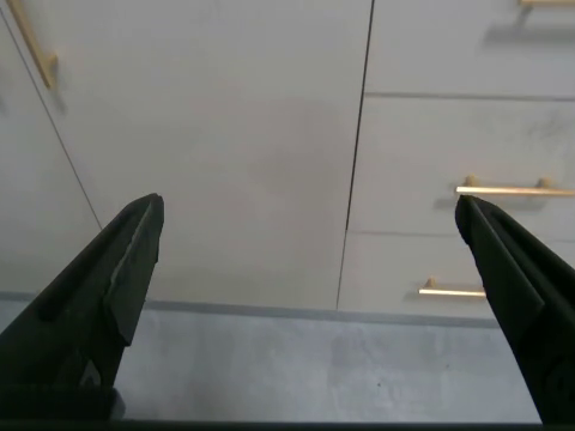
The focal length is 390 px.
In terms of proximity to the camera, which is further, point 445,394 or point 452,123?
point 445,394

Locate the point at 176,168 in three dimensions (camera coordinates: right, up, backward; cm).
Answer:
(-14.3, 6.2, -50.7)

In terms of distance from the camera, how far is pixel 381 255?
23.18 inches

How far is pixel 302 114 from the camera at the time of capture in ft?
1.449

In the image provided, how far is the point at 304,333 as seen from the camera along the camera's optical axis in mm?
740

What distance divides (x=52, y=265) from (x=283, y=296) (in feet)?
1.353

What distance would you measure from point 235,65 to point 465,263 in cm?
44.0

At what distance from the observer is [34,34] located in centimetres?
40.3

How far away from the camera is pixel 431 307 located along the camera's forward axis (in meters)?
0.670

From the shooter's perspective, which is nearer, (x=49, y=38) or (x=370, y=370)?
(x=49, y=38)

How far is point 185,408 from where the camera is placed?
67.4 centimetres

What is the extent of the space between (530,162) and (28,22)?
0.578m

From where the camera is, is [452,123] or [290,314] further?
[290,314]

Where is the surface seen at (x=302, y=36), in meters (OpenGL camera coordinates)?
(0.015, 0.177, -0.385)

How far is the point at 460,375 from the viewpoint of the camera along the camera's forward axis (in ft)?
2.255

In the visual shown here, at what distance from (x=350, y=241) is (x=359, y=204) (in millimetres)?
72

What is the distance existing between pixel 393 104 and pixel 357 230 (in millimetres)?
193

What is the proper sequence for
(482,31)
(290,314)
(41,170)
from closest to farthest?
(482,31) < (41,170) < (290,314)

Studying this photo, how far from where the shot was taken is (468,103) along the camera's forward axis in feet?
1.387

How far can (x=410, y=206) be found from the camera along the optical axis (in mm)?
523

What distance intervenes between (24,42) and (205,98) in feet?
0.656

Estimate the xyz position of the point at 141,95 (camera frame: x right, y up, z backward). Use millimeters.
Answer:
(-165, 137, -441)

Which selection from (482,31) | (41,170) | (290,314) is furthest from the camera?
(290,314)
